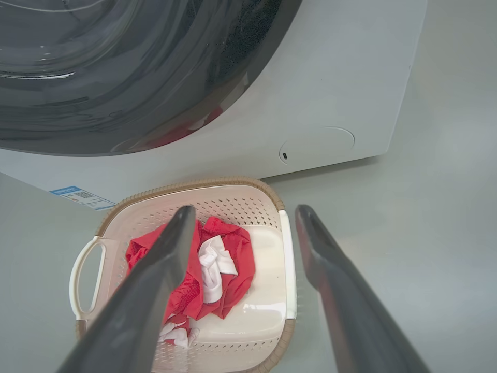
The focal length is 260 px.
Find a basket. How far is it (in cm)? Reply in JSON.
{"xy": [241, 342], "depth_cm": 37.3}
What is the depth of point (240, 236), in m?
0.416
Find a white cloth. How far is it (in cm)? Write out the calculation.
Location: (216, 260)
Edges: (214, 237), (221, 295)
Size in pixels = √((221 − 214)² + (295 − 237)²) = 58 px
Physical size ≈ 8.4 cm
Distance = focal length × physical size / size in pixels = 260 × 8.4 / 58 = 37.7 cm
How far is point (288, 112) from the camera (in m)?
0.309
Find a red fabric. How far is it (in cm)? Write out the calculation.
Location: (186, 299)
Edges: (200, 319), (233, 224)
Size in pixels = √((233 − 200)² + (319 − 224)²) = 101 px
Physical size ≈ 14.5 cm
Distance = focal length × physical size / size in pixels = 260 × 14.5 / 101 = 37.3 cm
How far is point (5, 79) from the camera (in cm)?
24.3
